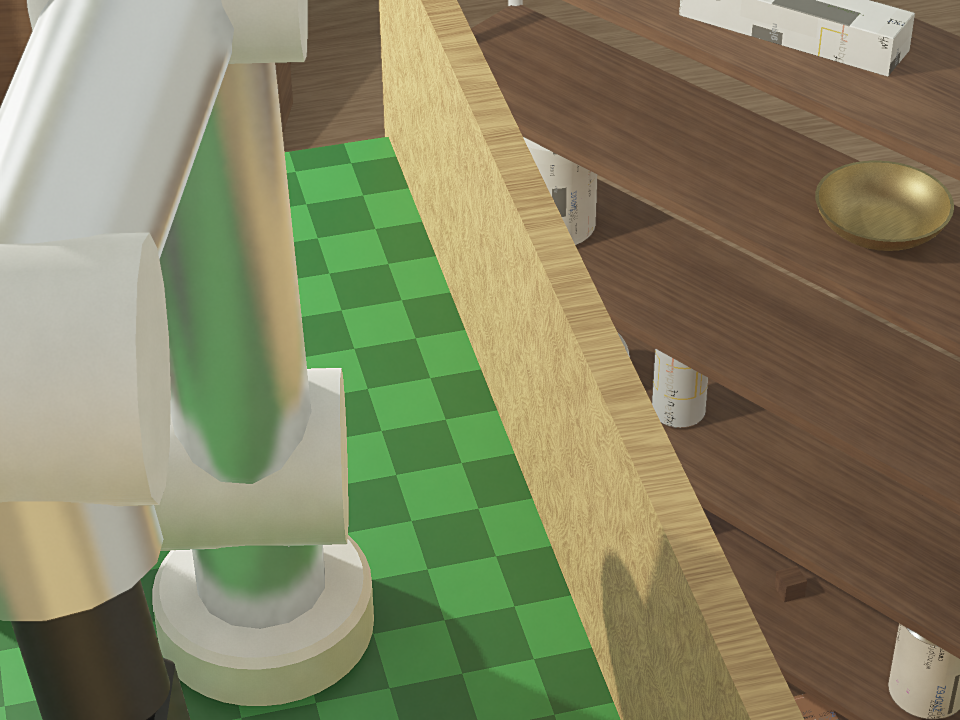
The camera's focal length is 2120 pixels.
**How far does the spot at 301,621 lie from the point of view of this shot? Use cm. Reply in plain English.**
104.3 centimeters from the camera.

**Distance of the spot at 475,557 from camera < 140 centimeters? Answer yes or no.**
yes

**camera to the spot at 1,624 distance pls
Use cm. Reply in plain English.**
Around 108.9 centimeters.

**Could you estimate how far the spot at 165,556 is from the camera? Use cm. Reply in plain English.**
112.6 centimeters or so.

**Give me the depth of the spot at 812,195. Use cm. Reply in plain English.**
Looks like 185.4 centimeters.

